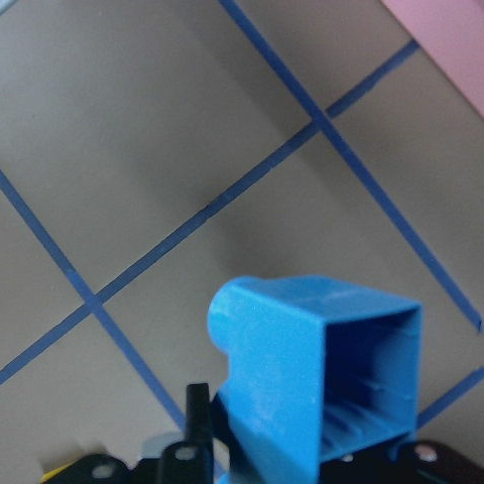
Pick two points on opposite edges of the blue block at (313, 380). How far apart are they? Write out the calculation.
Physical size ≈ 5.0 cm
Opposite edges: (228, 380), (417, 380)
Apparent size = 417 - 228 = 189 px
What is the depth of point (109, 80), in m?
0.390
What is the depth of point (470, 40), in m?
0.341
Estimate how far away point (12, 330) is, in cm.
39.9
